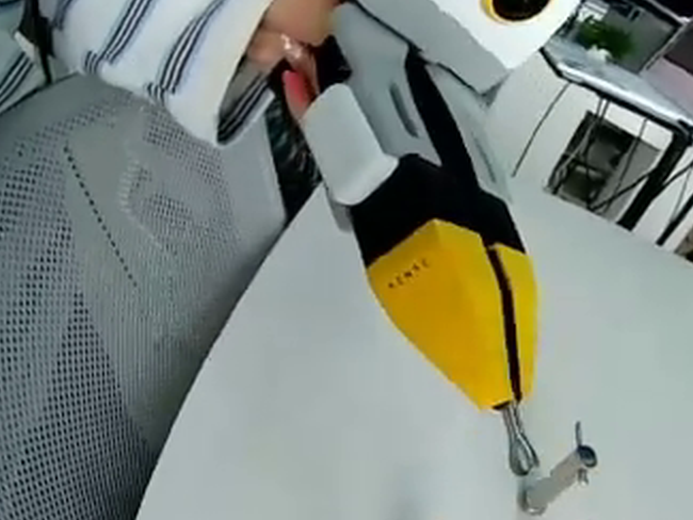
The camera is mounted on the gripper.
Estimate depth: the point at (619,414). About 0.282 metres
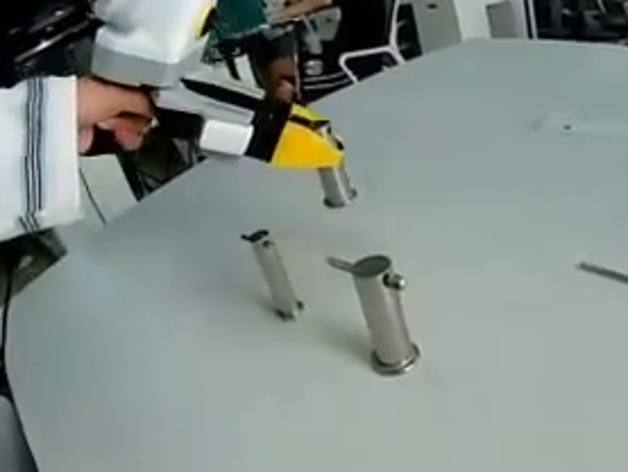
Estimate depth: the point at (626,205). About 0.328 metres
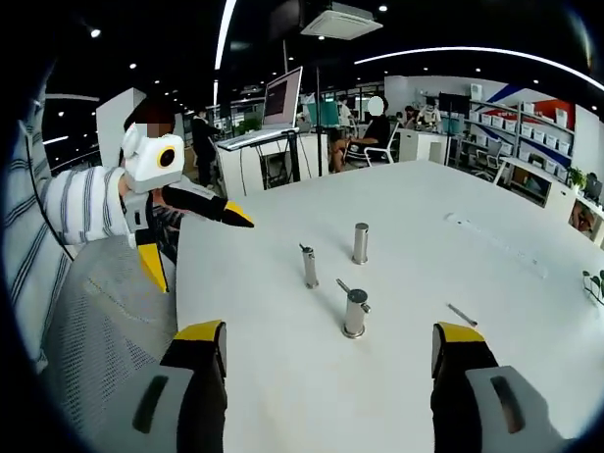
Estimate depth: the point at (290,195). About 0.598 metres
